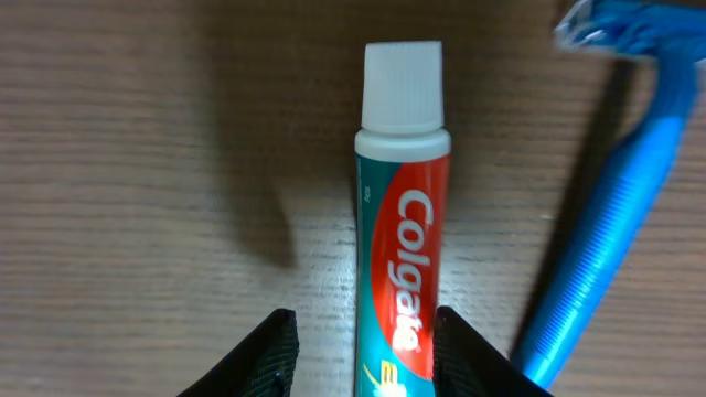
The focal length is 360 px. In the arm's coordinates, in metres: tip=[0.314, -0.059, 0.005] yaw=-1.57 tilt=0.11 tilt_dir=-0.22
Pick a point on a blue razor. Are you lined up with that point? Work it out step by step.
Blue razor: pixel (641, 29)
Where the gripper would land: (352, 314)
Offset right in the image ≈ 0.062 m
Offset up in the image ≈ 0.073 m
Image right, in the arm's axes = (cos(yaw), sin(yaw)) = (cos(-1.57), sin(-1.57)) = (0.001, -1.000)
Image up, in the arm's axes = (-sin(yaw), cos(yaw)) = (1.000, 0.001)
Move = offset right * image right + offset up * image up = 0.062 * (0.001, -1.000) + 0.073 * (1.000, 0.001) = (0.073, -0.062) m
Target = tip + move = (0.314, -0.059) + (0.073, -0.062) = (0.387, -0.121) m
Distance to move = sqrt(0.073^2 + (-0.062)^2) = 0.096 m
Lined up (within 0.02 m)? 0.096 >= 0.02, so no
